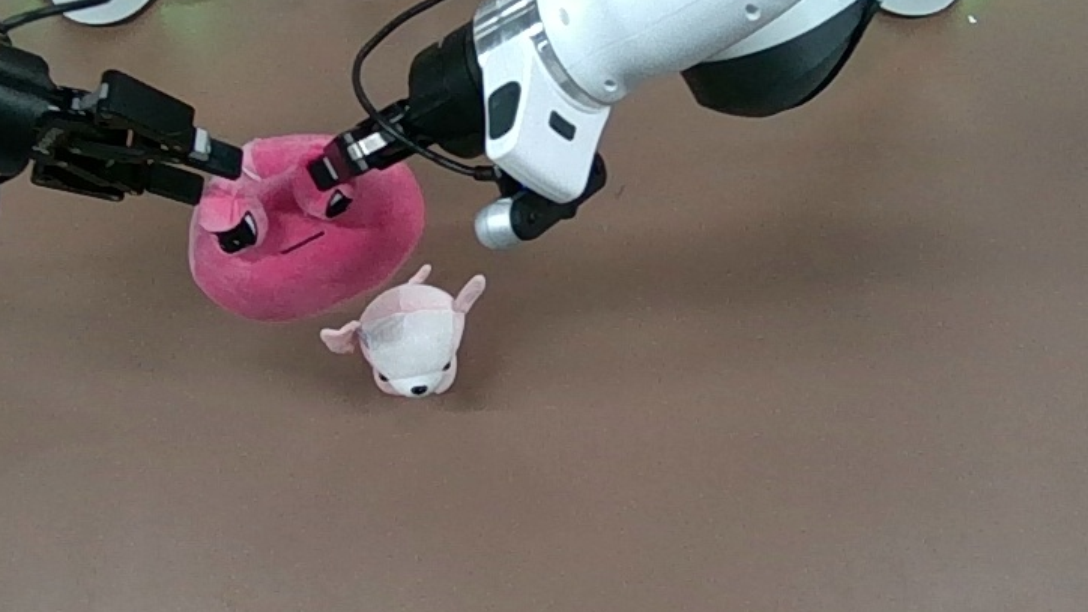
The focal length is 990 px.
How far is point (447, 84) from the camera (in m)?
0.571
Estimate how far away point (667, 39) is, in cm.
49.8
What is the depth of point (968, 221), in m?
1.172
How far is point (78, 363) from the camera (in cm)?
113.4
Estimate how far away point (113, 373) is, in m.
1.131
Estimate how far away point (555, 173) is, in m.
0.537
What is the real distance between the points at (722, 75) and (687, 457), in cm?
57.1
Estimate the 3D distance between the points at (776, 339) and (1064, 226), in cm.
38.0
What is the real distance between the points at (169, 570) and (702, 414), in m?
0.598
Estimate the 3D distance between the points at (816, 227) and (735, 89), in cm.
62.2
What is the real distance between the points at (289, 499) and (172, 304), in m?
0.274
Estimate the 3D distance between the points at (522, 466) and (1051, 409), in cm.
58.6
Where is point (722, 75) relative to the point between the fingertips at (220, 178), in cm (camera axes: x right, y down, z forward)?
32.2, -5.1, -7.1
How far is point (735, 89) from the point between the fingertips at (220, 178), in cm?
34.0
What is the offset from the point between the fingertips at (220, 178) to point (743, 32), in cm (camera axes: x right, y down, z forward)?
31.0, -4.8, -17.1
